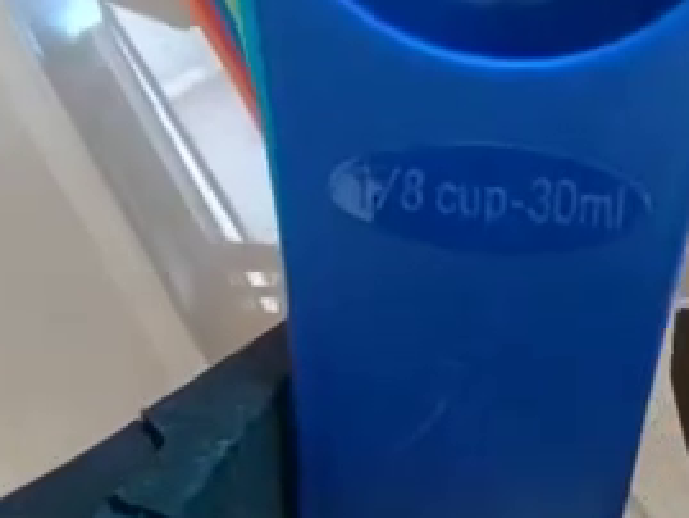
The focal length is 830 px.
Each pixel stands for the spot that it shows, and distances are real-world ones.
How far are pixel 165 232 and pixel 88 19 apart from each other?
42 millimetres

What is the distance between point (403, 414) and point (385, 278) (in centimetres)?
1.5

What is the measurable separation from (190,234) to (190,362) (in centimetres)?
2.4

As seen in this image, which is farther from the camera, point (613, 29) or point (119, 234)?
point (119, 234)

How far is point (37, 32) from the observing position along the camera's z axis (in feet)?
0.520

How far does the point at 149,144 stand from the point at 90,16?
26mm

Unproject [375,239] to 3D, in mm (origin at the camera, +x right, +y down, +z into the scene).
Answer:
(3, -2, 75)

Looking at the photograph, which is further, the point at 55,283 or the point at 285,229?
the point at 55,283

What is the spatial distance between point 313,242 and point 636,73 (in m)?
0.032

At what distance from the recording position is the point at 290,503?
8.8 cm

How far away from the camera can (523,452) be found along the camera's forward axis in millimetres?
83

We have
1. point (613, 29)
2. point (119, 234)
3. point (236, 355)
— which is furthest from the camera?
point (119, 234)

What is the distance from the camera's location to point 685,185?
70 millimetres

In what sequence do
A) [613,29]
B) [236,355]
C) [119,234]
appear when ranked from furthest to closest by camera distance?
[119,234] > [236,355] > [613,29]

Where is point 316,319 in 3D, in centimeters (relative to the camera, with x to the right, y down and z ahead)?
(-0.2, 0.6, 7.9)

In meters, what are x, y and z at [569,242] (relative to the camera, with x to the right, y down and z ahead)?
(0.020, -0.002, 0.073)

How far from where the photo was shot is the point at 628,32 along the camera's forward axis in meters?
0.067

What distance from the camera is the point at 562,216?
72mm

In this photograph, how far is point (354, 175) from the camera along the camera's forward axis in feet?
0.241

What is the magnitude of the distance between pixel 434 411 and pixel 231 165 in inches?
3.40

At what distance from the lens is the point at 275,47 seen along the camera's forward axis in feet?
0.233

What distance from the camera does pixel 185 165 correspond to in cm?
15.7

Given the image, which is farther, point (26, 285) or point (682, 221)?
point (26, 285)
